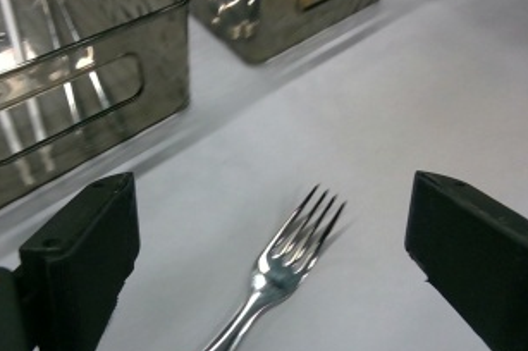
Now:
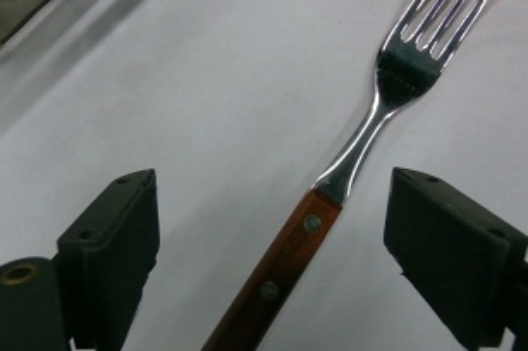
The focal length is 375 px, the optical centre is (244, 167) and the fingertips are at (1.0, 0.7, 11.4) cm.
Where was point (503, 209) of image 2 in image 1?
out of view
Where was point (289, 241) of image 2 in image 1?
out of view
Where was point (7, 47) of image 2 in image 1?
out of view
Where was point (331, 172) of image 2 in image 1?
[215, 350]
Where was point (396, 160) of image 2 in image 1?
[264, 349]
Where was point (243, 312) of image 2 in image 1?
out of view
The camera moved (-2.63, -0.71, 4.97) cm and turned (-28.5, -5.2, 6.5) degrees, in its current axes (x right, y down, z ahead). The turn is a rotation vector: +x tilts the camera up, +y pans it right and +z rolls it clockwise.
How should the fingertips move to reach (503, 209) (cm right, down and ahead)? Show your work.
Match in image 1: out of view, so can't triangulate
Depth by eye ≈ 13.3 cm
Right of the camera = (x - centre x) · depth / focal length = (503 - 244) · 13.3 / 375 = 9.2 cm
Down from the camera = (y - centre y) · depth / focal length = (209 - 167) · 13.3 / 375 = 1.5 cm
Offset = (right, down, depth) - fingertips = (9.2, 1.5, 13.3) - (1.0, 0.7, 11.4) = (8.2, 0.8, 1.9) cm
Between the fingers? no
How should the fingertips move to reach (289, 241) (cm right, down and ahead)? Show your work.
Match in image 1: out of view, so can't triangulate
Depth by eye ≈ 12.8 cm
Right of the camera = (x - centre x) · depth / focal length = (289 - 244) · 12.8 / 375 = 1.5 cm
Down from the camera = (y - centre y) · depth / focal length = (241 - 167) · 12.8 / 375 = 2.5 cm
Offset = (right, down, depth) - fingertips = (1.5, 2.5, 12.8) - (1.0, 0.7, 11.4) = (0.5, 1.8, 1.4) cm
Between the fingers? no
